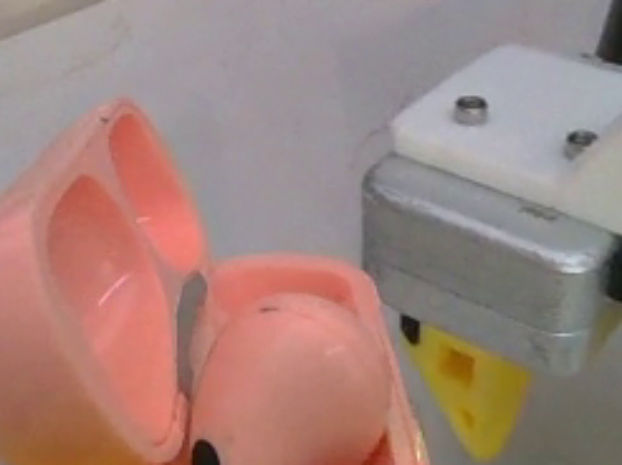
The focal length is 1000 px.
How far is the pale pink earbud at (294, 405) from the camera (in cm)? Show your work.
Actual size ~ 1.4 cm
Endpoints: (193, 405), (388, 405)
Size in the image = 388 - 193 = 195 px
Depth = focal length * actual size / size in the image = 1000 * 1.4 / 195 = 7.2 cm
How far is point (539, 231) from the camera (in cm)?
14.6
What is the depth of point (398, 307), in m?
0.166
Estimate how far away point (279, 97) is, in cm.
46.7
